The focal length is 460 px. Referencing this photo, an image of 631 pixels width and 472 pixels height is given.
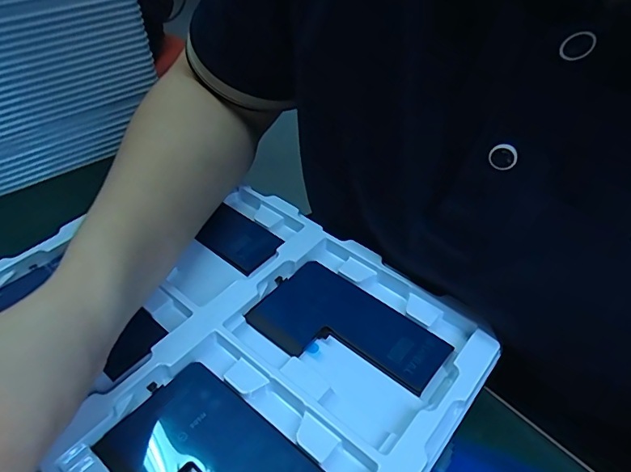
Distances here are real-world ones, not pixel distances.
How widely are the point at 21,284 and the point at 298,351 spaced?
0.191 m

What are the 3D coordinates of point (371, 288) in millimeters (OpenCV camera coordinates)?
(38, 35, 308)

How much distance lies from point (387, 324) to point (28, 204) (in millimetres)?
324

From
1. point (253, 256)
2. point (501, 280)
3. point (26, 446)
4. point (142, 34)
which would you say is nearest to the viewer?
point (26, 446)

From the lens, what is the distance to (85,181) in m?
0.420

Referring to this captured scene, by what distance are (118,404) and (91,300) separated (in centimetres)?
6.2

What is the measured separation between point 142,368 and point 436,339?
167mm

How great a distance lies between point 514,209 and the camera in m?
0.208

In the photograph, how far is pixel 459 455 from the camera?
0.234 metres

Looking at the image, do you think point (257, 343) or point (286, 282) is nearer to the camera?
point (257, 343)

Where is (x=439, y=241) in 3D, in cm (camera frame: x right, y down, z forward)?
(6.6, 0.3, 24.2)

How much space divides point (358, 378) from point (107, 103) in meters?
0.313

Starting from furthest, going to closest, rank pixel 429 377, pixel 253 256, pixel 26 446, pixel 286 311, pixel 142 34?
1. pixel 142 34
2. pixel 253 256
3. pixel 286 311
4. pixel 429 377
5. pixel 26 446

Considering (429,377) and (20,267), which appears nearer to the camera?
(429,377)

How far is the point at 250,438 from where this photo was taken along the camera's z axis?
0.227m

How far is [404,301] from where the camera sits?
30.0cm

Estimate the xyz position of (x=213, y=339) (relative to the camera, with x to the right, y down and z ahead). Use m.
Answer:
(-0.060, 0.061, 0.268)

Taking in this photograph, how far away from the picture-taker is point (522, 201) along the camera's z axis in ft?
0.670

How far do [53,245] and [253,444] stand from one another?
0.200 metres

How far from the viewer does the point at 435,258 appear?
254 mm

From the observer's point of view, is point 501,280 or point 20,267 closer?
point 501,280

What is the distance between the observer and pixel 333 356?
0.875ft

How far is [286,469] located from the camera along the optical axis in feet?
0.714
